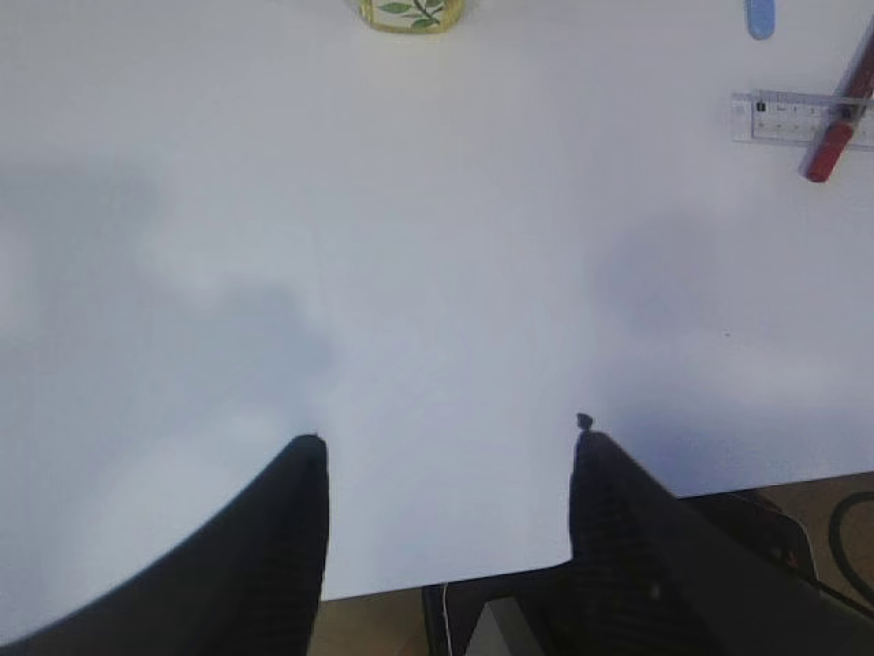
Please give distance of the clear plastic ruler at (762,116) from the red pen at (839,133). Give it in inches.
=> 1.6
